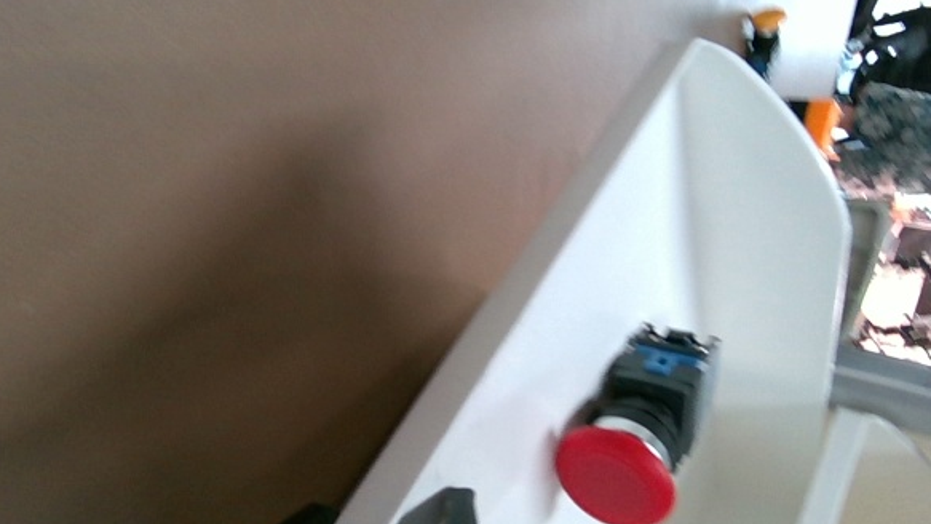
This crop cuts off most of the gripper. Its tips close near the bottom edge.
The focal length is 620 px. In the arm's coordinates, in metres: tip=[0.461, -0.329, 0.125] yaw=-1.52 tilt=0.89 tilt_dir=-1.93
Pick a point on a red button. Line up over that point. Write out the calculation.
Red button: pixel (614, 476)
Spot straight below the gripper: (149, 364)
Gap right in the picture ≈ 0.068 m
Gap up in the picture ≈ -0.010 m
Picture right, in the arm's axes = (cos(yaw), sin(yaw)) = (cos(-1.52), sin(-1.52)) = (0.051, -0.999)
Picture up, in the arm's axes = (-sin(yaw), cos(yaw)) = (0.999, 0.051)
Move = gap right × picture right + gap up × picture up = 0.068 × (0.051, -0.999) + (-0.010) × (0.999, 0.051) = (-0.007, -0.068) m
Goal = tip + move = (0.461, -0.329) + (-0.007, -0.068) = (0.454, -0.397) m
Length of the move = √((-0.007)² + (-0.068)²) = 0.068 m
Already lined up (within 0.02 m)? 0.068 ≥ 0.02, so no
